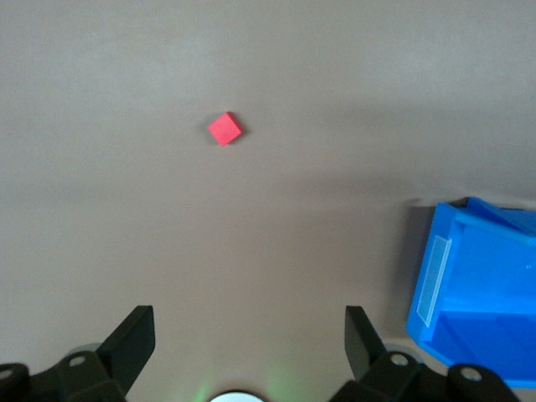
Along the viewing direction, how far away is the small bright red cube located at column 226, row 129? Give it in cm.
45
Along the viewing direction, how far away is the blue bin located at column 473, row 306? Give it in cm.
58
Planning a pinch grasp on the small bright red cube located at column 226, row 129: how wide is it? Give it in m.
0.04
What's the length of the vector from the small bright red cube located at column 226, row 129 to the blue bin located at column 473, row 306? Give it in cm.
53
